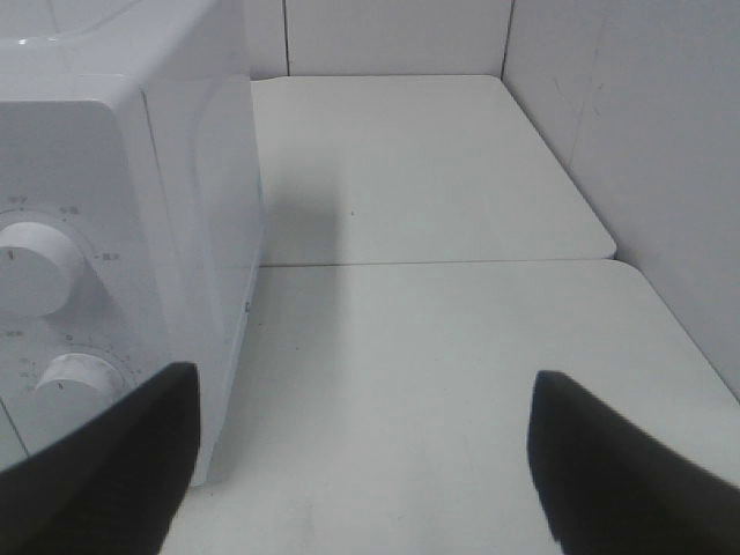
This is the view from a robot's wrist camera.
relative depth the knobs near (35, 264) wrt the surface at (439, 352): -9.3 inches.
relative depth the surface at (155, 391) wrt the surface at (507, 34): -31.5 inches.
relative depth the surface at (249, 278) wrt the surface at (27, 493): 16.6 inches.
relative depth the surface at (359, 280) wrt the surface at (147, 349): 10.4 inches.
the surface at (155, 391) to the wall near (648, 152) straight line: 20.7 inches.
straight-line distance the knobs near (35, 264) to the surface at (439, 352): 12.3 inches.
